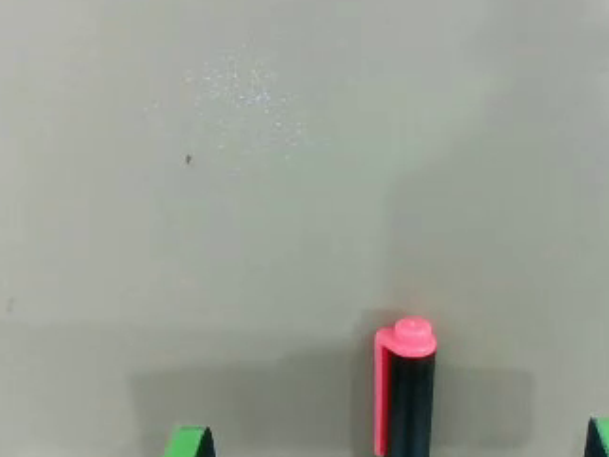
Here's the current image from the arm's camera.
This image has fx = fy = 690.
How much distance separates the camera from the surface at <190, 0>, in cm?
13.6 centimetres
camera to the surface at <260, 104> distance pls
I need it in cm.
14.1 centimetres
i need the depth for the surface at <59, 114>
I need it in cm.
14.6 centimetres
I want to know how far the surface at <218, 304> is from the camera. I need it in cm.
15.6 centimetres
